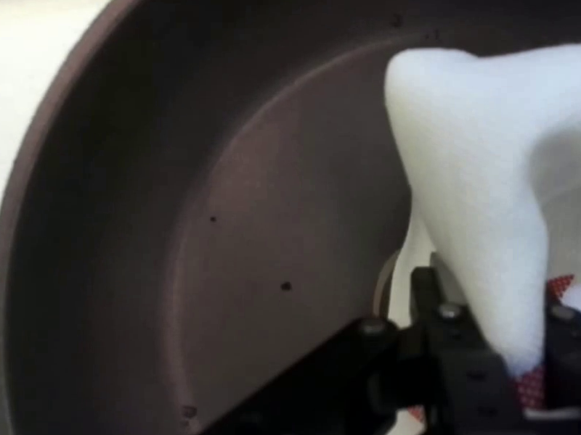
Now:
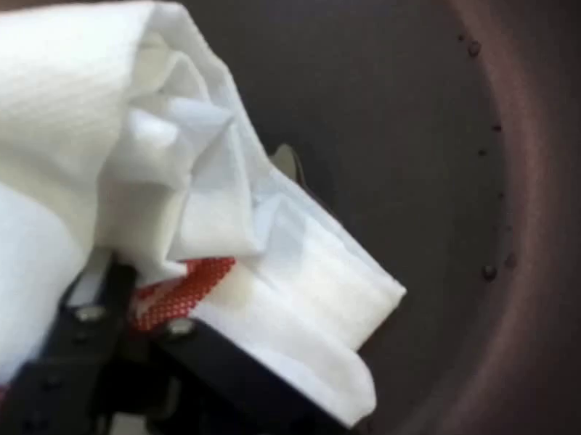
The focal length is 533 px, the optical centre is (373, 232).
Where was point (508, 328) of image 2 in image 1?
on the gripper
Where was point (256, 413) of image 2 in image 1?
on the gripper
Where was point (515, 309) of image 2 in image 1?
on the gripper
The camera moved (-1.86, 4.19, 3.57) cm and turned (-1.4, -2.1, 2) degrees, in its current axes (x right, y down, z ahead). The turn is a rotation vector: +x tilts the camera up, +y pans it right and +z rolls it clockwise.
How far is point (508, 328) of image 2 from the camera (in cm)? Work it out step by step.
Match in image 1: it moves with the camera, so can't triangulate
Estimated depth: about 14.9 cm
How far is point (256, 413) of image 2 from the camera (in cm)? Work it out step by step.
Match in image 1: it moves with the camera, so can't triangulate
Estimated depth: about 9.2 cm
